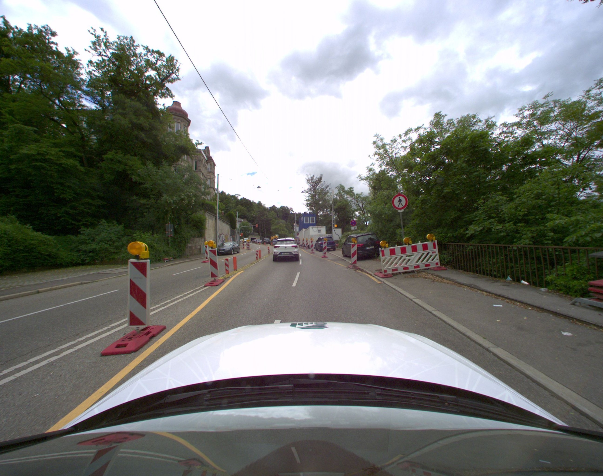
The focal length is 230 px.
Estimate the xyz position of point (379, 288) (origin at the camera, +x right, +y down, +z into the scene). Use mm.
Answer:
(2177, 1511, 6632)

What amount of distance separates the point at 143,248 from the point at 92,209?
6.56 meters

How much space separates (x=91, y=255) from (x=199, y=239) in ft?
29.8

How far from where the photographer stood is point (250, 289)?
22.8 feet

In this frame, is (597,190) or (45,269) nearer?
(597,190)

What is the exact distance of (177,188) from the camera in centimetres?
1890

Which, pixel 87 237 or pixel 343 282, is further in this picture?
pixel 87 237

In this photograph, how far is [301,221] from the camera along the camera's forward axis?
145 feet

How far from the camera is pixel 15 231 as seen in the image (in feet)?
40.9

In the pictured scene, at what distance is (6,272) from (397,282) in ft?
64.2

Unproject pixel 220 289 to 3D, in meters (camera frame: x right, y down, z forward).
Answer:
(-2.66, 1.63, 7.07)

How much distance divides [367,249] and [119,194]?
23.6 meters

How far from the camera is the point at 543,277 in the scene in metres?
4.88

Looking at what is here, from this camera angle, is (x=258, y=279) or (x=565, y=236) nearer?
(x=565, y=236)

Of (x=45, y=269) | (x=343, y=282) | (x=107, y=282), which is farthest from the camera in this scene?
(x=45, y=269)

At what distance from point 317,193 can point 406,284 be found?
37980mm

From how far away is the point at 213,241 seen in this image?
2854 cm

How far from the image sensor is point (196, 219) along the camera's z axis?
23761 millimetres

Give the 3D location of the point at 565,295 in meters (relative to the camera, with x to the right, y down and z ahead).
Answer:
(4.90, 1.10, 4.26)

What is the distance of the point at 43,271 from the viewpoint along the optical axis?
13199 millimetres

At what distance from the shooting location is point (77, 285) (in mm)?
9204

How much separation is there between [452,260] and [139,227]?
78.7ft

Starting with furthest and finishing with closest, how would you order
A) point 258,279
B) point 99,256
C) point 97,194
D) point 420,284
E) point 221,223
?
point 221,223
point 97,194
point 99,256
point 258,279
point 420,284
